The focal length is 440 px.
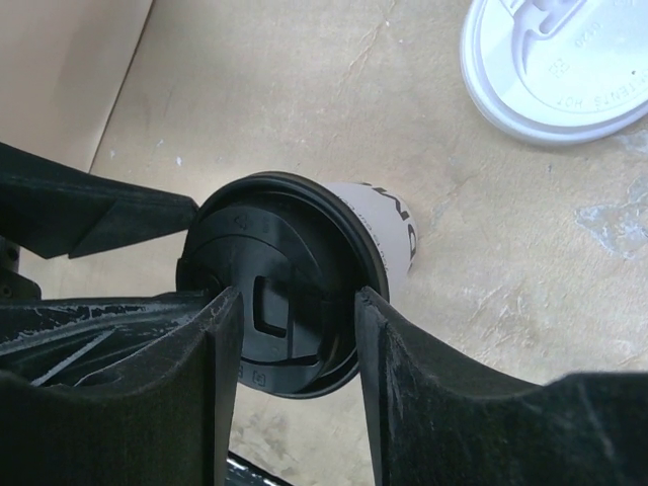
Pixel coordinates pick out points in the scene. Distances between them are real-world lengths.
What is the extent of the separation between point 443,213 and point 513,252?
0.135ft

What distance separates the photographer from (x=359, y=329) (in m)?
0.14

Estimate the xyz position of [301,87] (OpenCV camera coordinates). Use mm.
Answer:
(-14, -93, 264)

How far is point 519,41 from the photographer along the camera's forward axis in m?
0.19

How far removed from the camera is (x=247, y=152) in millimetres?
290

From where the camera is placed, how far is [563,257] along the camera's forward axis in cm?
22.3

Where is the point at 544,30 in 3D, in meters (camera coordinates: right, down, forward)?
(0.090, -0.087, 0.185)

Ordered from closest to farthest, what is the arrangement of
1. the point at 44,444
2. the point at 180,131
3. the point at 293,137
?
the point at 44,444 → the point at 293,137 → the point at 180,131

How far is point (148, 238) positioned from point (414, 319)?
0.520 feet

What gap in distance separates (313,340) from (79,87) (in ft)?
0.89

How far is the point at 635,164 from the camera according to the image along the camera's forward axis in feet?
0.67

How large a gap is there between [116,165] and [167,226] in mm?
199

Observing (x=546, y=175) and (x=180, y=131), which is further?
(x=180, y=131)

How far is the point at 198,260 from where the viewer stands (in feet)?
0.55

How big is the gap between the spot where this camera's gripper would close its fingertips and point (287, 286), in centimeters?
0.5

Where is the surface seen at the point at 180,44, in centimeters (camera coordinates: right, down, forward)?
(-9.8, -13.5, 29.5)

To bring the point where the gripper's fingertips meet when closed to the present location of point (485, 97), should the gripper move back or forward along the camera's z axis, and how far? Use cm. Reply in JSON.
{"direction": "forward", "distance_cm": 5.3}

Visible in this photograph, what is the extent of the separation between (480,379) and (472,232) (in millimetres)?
176

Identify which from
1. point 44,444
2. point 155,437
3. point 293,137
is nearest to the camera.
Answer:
point 44,444

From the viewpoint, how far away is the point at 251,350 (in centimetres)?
16.1

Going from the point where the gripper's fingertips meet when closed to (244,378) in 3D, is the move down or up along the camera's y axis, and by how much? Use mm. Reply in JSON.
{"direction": "down", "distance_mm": 34}

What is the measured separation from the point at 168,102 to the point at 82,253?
162 millimetres

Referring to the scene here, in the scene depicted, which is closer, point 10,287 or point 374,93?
point 10,287

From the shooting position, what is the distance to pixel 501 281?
0.784 feet

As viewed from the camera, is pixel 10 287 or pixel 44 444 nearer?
pixel 44 444

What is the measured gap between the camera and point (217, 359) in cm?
10.4

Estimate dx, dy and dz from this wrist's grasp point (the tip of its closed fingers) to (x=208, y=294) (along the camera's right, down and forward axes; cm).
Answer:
(-3.5, 0.2, 1.5)
